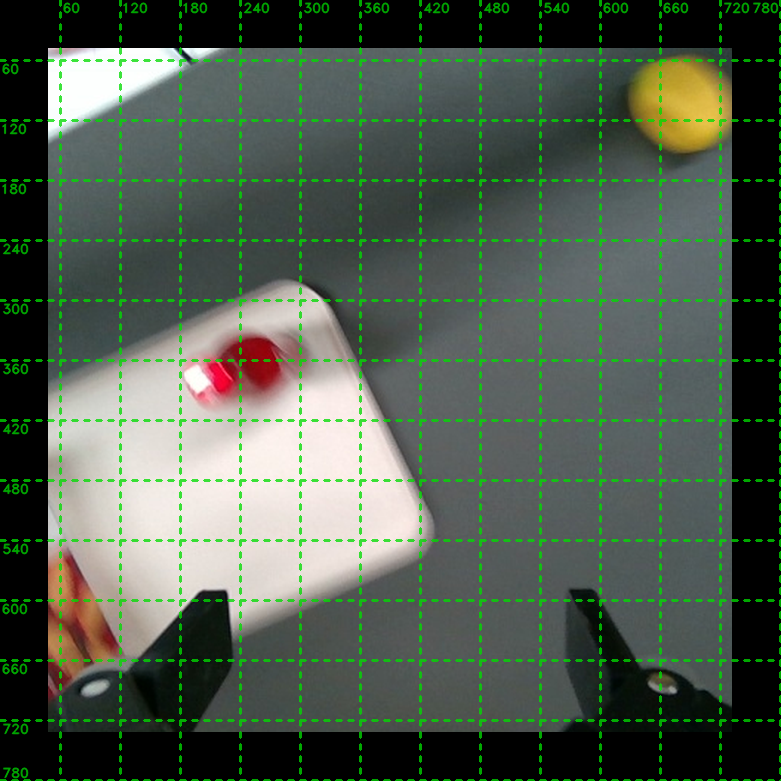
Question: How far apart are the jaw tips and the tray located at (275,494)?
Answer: Approximately 15.7 inches.

